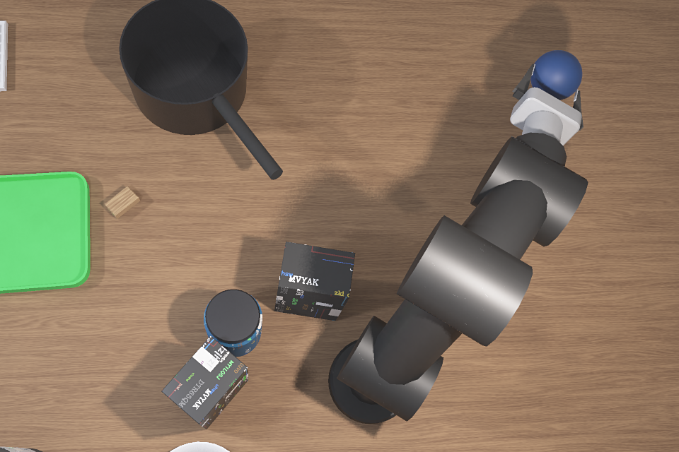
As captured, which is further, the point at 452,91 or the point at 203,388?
the point at 452,91

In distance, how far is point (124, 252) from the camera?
3.687 feet

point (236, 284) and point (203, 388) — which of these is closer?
point (203, 388)

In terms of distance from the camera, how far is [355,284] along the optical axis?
115.2 centimetres

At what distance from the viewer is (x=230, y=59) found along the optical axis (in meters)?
1.249

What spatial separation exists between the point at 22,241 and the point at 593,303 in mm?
931

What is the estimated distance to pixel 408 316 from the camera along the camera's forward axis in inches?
31.11

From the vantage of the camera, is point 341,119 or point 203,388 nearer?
point 203,388

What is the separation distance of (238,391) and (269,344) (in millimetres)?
88

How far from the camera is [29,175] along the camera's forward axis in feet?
3.694

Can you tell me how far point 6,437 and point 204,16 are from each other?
728 mm

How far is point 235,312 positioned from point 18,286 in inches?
14.25

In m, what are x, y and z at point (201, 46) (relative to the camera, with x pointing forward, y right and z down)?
(1.251, -0.243, -0.318)

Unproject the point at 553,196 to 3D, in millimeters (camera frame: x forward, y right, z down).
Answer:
(833, 252, -35)

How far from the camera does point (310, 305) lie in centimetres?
104.5

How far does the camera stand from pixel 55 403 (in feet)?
3.417

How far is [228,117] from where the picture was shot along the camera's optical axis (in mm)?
1087
